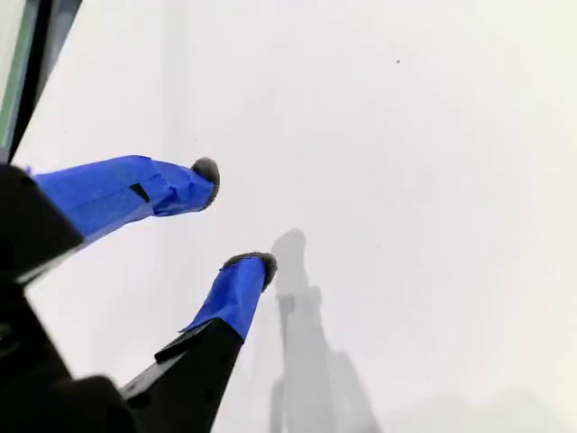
Question: Determine the distance from the surface at (x=512, y=146) to the surface at (x=489, y=373). In centimetres, please.
Answer: About 6.0 centimeters apart.

Question: I'm checking: the surface at (x=505, y=133) further than 20 centimeters from the camera? (yes/no)
Answer: No.

Question: Work out how far the surface at (x=522, y=327) is from the camera's viewpoint. In centimetres, please.
Answer: Roughly 10.3 centimeters from the viewpoint.

Question: Determine whether the surface at (x=508, y=262) is located at a distance greater than 7 centimeters from the camera. (yes/no)
Answer: Yes.

